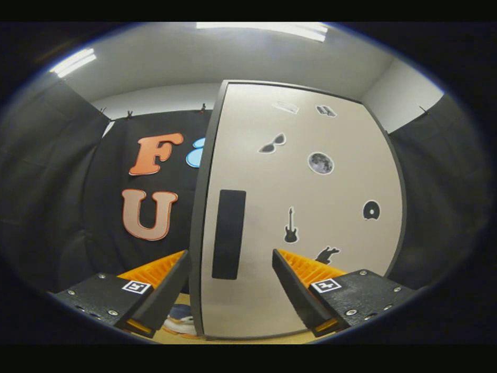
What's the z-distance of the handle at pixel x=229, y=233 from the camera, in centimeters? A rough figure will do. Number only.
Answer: 23
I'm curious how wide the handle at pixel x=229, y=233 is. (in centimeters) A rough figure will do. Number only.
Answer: 4
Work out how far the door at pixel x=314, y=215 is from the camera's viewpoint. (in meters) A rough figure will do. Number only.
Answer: 0.23
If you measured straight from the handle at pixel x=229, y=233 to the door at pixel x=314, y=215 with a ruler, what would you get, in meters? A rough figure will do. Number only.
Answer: 0.13
